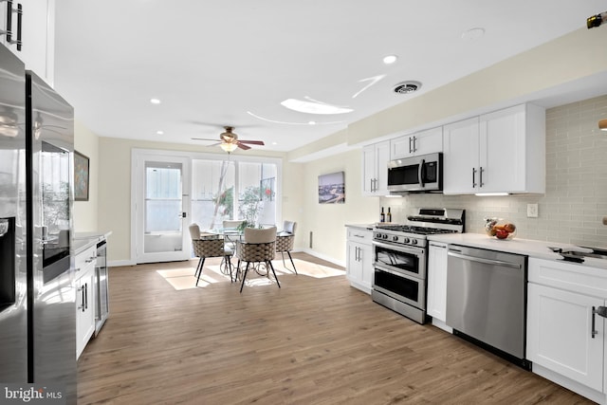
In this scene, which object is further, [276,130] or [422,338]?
[276,130]

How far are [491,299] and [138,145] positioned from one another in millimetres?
6412

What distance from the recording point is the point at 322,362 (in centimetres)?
241

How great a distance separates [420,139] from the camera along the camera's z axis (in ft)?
12.0

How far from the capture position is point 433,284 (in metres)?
3.12

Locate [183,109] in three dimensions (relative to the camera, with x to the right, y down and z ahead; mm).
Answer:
(-1650, -1279, 4066)

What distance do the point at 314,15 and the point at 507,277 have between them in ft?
8.25

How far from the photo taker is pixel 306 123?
4.71 m

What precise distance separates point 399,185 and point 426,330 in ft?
5.80

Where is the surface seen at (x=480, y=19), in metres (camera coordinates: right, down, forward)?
(1.23, -1.27, 2.05)

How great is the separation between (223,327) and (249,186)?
4.38 metres

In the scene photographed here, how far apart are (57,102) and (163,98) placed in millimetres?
2572

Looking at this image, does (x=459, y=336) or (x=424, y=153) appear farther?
(x=424, y=153)

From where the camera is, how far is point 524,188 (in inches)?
103

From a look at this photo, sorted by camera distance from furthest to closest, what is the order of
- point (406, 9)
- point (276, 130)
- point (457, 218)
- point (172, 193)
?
point (172, 193)
point (276, 130)
point (457, 218)
point (406, 9)

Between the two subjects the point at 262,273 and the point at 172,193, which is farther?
the point at 172,193

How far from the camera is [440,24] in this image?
2.11 meters

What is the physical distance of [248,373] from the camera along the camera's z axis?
2262 millimetres

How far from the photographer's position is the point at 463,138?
3166 mm

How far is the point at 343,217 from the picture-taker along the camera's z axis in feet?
19.4

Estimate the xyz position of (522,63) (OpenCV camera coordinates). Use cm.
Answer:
(185, -118, 251)

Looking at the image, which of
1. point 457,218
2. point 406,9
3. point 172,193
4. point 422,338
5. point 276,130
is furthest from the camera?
point 172,193

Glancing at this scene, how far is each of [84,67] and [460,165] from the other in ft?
12.8
